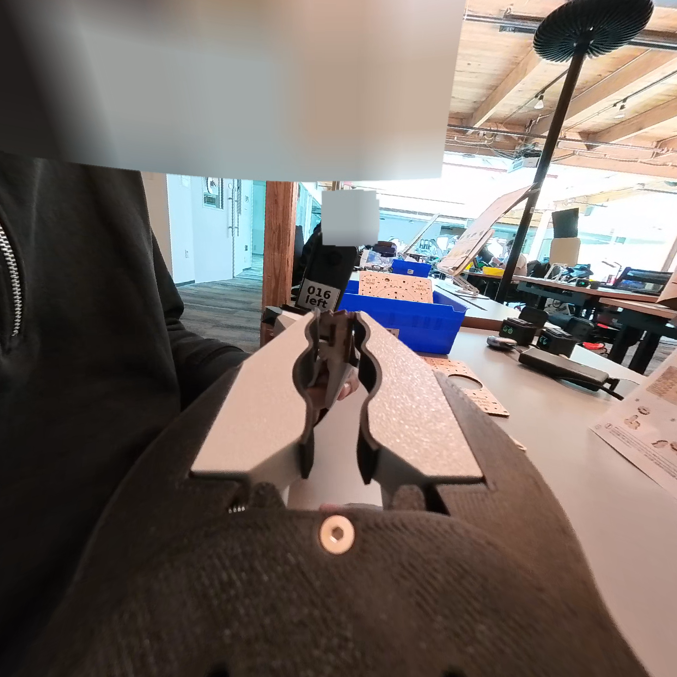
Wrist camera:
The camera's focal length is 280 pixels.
Operator: Check whether the distance from the camera to point <455, 435> exceeds 160 millimetres.
Robot: No
Operator: farther from camera: point <417, 405> or point <240, 284>?
Robot: Point <240, 284>
Operator: depth of point <468, 459>
Robot: 67 millimetres
Operator: How far off is point <469, 450> from whoever took this picture?
Robot: 69 millimetres
Operator: farther from camera: point <600, 81> than point <95, 257>?
Robot: Yes
Operator: Could you tell me how far apart point <95, 257> and point <469, 450> really are?
Robot: 272 millimetres
